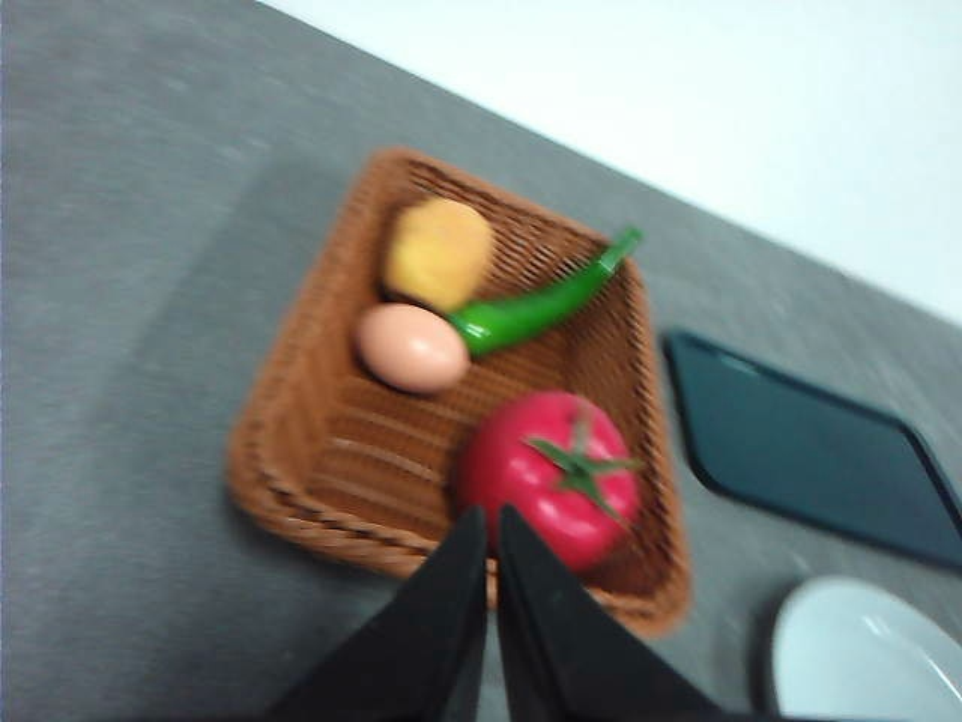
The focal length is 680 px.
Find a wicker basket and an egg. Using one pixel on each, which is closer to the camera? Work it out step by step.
Wicker basket: at (301, 438), depth ≈ 29.8 cm
Egg: at (411, 345), depth ≈ 34.3 cm
Comparison: 29.8 < 34.3
Closer to the camera: wicker basket
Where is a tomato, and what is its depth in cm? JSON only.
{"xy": [550, 479], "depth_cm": 28.4}
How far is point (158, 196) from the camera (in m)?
0.41
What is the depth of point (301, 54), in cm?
61.3
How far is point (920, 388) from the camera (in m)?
0.71
